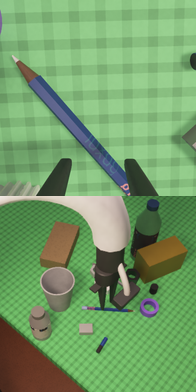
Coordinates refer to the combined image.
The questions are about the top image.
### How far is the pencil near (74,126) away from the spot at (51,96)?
2.3 cm

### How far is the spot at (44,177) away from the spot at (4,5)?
11.3 cm

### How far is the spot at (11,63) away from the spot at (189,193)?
15.0 cm

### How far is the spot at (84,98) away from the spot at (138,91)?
3.6 cm

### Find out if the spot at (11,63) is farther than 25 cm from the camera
no

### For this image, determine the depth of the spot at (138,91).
11.4 cm

